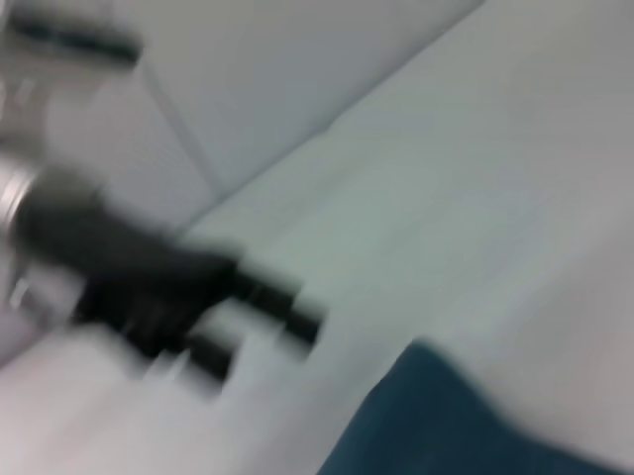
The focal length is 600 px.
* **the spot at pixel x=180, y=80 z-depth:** 31.5 inches.
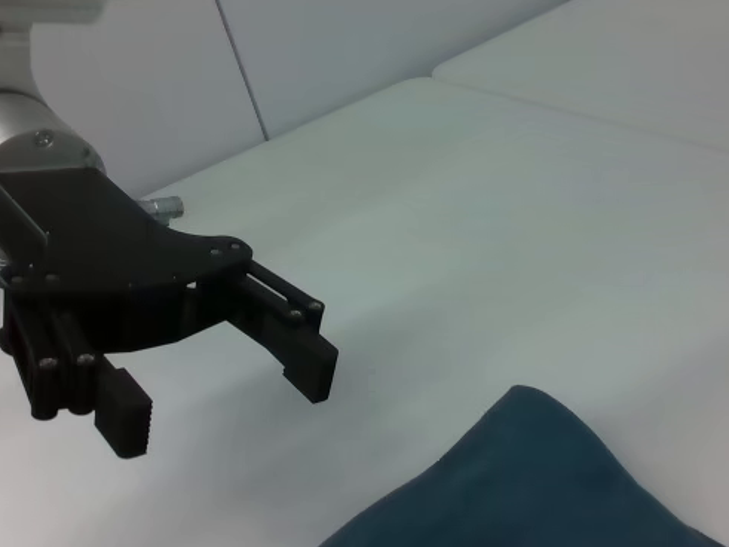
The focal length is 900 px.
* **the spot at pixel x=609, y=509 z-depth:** 13.6 inches.
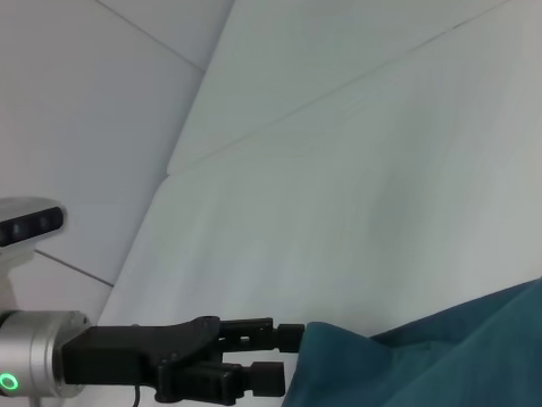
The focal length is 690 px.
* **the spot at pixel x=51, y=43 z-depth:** 39.0 inches.
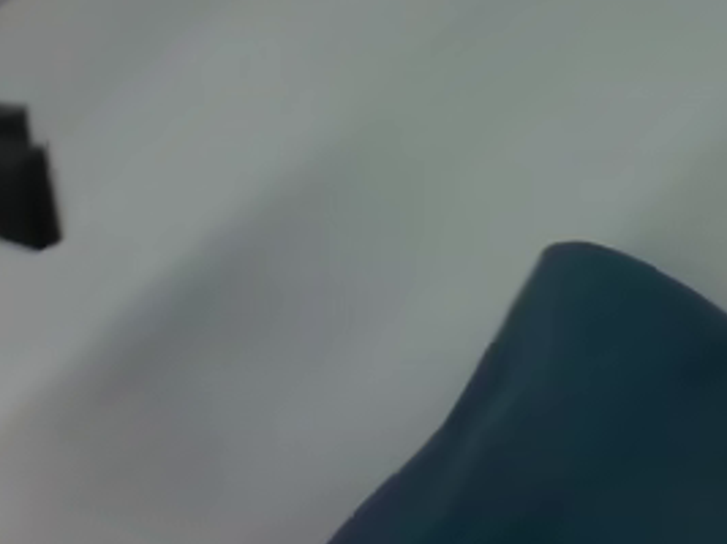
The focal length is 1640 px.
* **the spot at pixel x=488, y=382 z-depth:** 15.5 inches.
